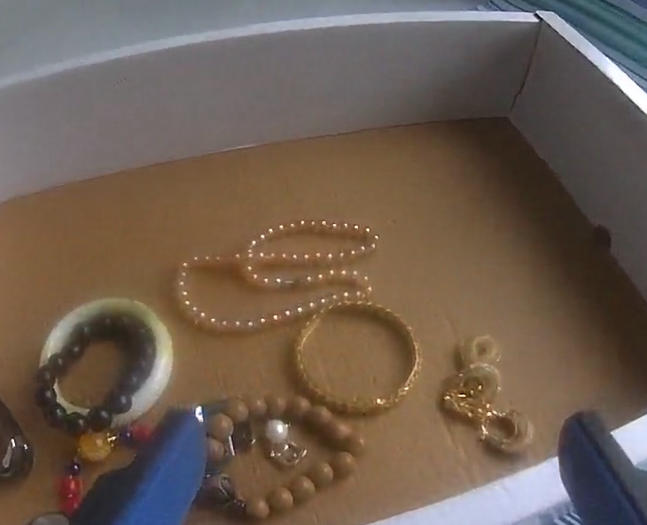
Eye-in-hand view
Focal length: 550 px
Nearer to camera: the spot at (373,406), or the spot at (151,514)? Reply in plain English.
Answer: Looking at the spot at (373,406) and the spot at (151,514), what sits nearer the lens is the spot at (151,514).
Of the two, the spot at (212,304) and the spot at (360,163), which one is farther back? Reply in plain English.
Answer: When the spot at (212,304) and the spot at (360,163) are compared by camera distance, the farther is the spot at (360,163).
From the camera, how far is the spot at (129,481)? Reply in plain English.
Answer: The spot at (129,481) has a depth from the camera of 3.6 inches.
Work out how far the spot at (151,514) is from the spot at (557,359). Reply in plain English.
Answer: Taking depth into account, the spot at (151,514) and the spot at (557,359) are 9.7 inches apart.
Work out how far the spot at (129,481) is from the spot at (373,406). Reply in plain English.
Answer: Measured point to point, the spot at (129,481) and the spot at (373,406) are 7.2 inches apart.
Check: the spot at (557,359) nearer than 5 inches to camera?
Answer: No.
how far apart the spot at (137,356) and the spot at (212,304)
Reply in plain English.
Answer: The spot at (212,304) lies at a distance from the spot at (137,356) of about 2.1 inches.
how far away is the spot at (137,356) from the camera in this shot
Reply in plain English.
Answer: The camera sees the spot at (137,356) at a depth of 10.8 inches.
